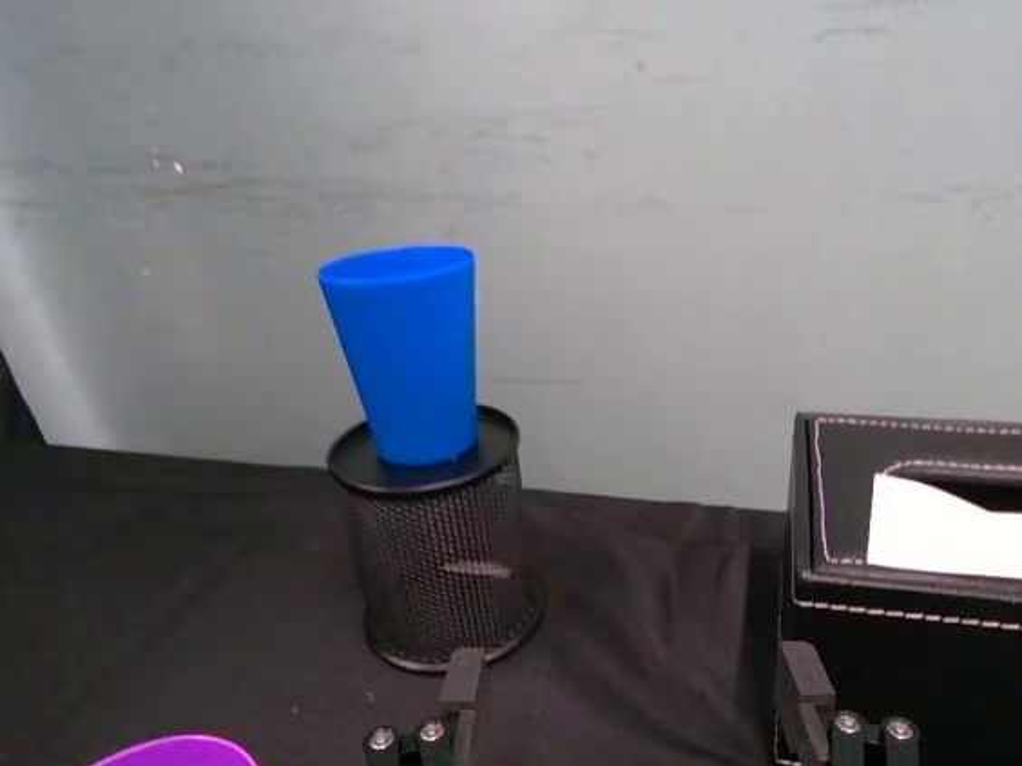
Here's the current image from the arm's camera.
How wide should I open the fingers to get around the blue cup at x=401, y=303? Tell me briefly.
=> I'd estimate 5.0 cm.
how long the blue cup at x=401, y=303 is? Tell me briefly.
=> Around 9.4 cm, longest side.
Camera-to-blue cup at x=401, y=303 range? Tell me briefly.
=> Roughly 26.2 cm.
